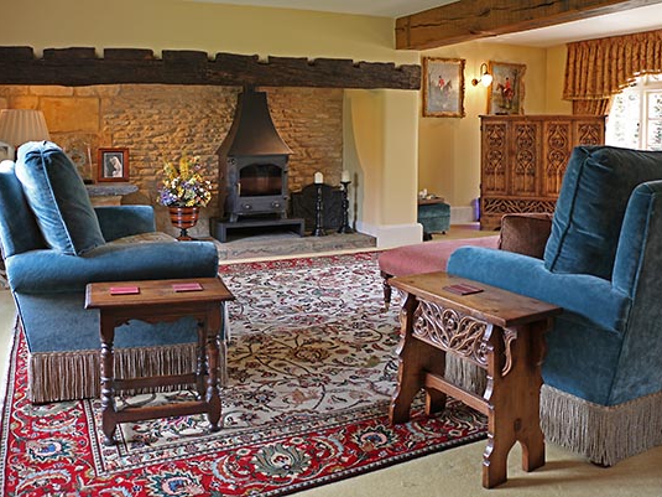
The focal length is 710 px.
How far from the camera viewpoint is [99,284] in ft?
9.43

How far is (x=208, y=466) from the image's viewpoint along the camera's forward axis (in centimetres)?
251

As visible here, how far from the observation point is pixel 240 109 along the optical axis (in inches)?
280

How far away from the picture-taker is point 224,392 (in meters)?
3.24

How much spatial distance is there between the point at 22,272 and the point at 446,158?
276 inches

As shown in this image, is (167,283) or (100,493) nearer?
(100,493)

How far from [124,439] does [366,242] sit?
4911mm

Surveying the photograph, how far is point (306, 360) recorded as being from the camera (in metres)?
3.70

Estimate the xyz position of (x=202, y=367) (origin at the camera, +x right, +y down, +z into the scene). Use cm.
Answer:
(-54, 50, 296)

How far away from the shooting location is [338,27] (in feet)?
23.0

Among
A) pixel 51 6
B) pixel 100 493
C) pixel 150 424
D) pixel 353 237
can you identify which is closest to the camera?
pixel 100 493

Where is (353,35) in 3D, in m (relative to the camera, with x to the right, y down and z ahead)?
(0.22, -2.13, 7.10)

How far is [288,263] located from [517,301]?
4075 millimetres

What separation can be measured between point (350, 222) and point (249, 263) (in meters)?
1.93

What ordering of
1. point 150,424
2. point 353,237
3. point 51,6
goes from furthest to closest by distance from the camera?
point 353,237 > point 51,6 > point 150,424

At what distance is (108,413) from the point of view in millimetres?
2675

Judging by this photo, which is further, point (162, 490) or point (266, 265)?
point (266, 265)

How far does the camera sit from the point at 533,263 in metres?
2.72

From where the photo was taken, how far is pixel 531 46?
9.74m

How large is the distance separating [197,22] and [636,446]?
5.25m

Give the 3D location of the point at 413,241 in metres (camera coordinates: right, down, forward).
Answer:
(0.90, -0.08, 7.71)

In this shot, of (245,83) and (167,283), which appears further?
(245,83)

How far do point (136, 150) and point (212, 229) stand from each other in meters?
1.10
